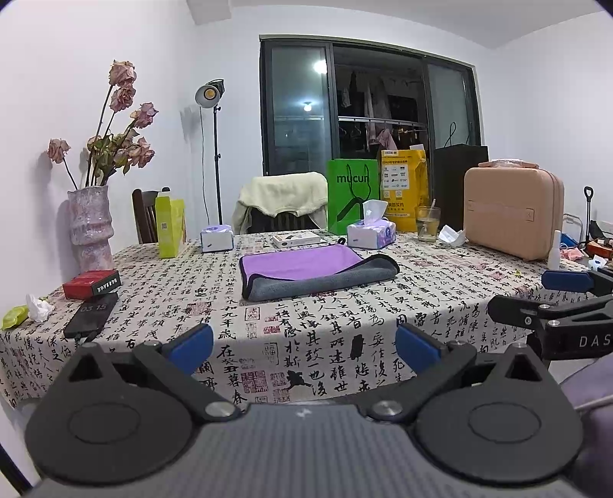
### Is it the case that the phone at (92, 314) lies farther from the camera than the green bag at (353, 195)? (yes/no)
no

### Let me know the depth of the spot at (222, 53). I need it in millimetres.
The camera is 1960 millimetres from the spot at (222, 53).

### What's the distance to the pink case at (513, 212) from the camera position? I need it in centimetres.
58.8 centimetres.

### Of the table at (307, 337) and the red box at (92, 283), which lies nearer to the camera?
Should be the table.

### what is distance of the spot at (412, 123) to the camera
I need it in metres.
Close to 3.164 metres.

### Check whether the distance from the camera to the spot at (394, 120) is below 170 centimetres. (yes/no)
no

